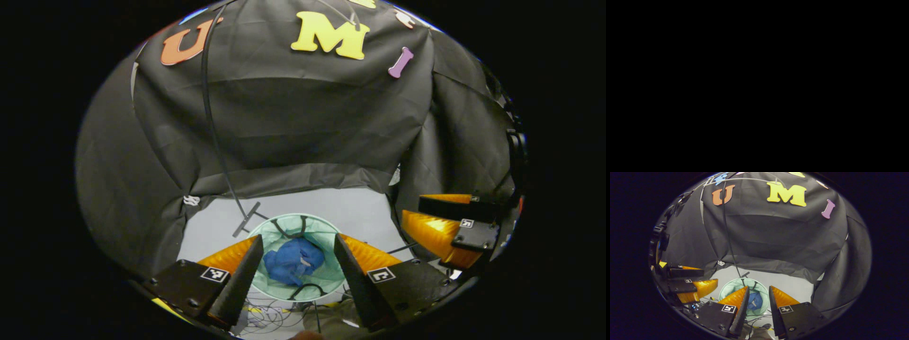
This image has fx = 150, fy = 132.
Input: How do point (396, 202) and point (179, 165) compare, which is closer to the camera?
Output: point (179, 165)
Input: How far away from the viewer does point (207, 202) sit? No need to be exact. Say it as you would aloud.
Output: seven hundred sixty-two millimetres
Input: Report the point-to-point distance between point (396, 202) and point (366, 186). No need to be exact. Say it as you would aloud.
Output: two hundred ninety-six millimetres
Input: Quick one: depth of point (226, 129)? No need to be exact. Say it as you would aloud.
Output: five hundred forty-nine millimetres
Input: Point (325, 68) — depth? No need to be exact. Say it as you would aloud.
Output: four hundred sixty-four millimetres
